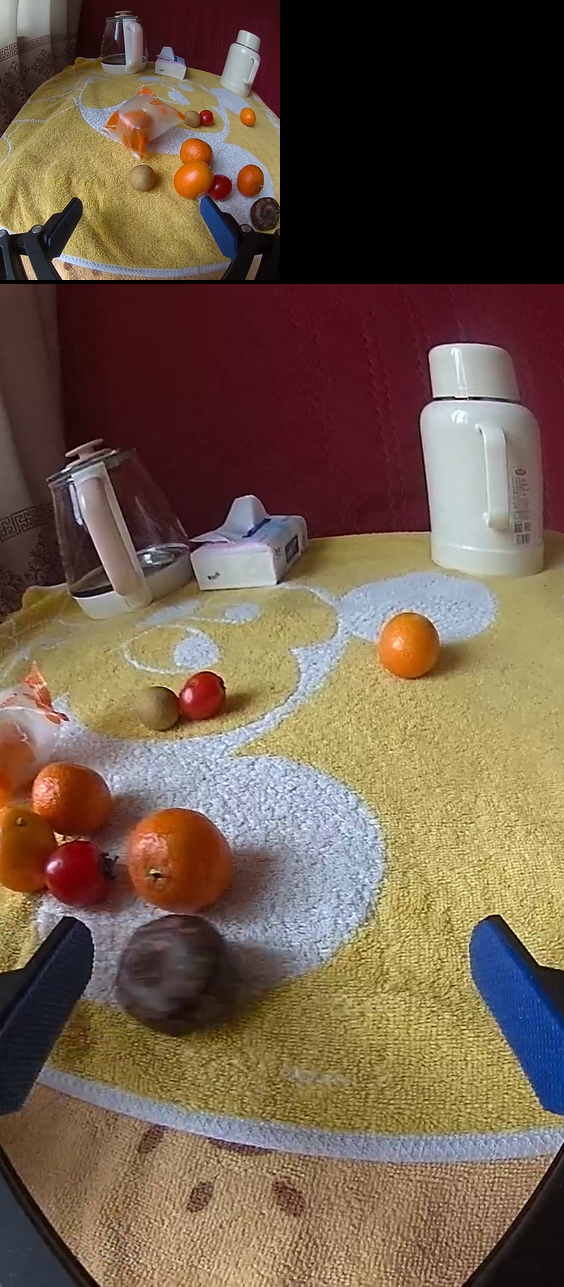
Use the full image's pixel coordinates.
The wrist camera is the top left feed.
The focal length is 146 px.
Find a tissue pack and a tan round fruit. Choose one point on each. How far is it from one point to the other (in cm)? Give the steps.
Tissue pack: at (170, 66), depth ≈ 37.1 cm
Tan round fruit: at (141, 178), depth ≈ 13.6 cm
Offset in the image plane ≈ 30.2 cm
Depth offset = 37.1 − 13.6 = 23.5 cm
Total distance = √(offset in the image plane² + depth offset²) = √(30.2² + 23.5²) = 38.3 cm
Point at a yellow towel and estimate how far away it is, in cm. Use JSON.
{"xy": [52, 166], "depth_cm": 15.6}
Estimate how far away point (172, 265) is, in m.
0.10
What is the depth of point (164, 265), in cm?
9.8
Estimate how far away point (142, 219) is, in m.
0.13
